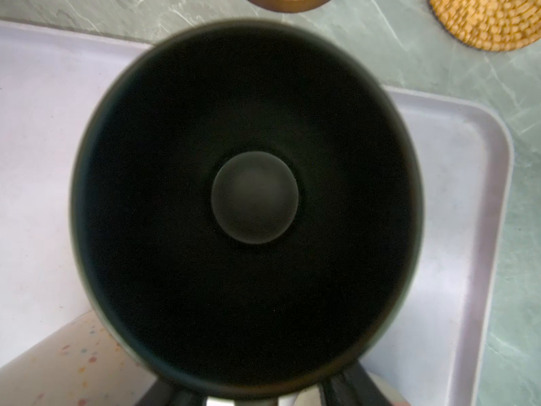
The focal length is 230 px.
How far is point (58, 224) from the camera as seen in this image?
15.2 cm

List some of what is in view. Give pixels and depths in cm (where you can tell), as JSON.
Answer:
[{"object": "lavender tray", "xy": [10, 141], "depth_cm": 14.7}, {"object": "black cup", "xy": [252, 197]}]

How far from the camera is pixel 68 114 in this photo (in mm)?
148

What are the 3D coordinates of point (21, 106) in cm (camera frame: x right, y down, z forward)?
(-16.8, -6.1, 14.6)

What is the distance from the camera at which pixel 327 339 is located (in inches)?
2.43

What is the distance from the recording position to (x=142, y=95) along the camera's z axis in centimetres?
6.2

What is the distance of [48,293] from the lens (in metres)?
0.15

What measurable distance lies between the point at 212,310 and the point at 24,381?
69mm

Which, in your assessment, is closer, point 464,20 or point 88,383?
point 88,383

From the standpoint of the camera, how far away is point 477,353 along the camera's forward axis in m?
0.16

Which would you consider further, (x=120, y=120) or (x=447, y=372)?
(x=447, y=372)

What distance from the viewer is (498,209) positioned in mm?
158

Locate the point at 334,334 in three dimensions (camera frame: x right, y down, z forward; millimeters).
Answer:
(17, 33, 63)

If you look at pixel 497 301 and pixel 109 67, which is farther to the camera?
pixel 497 301

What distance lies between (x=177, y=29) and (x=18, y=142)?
13.0 cm

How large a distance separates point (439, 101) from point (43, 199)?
0.27m

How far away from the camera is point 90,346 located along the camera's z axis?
0.324ft

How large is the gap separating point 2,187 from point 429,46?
1.015 feet
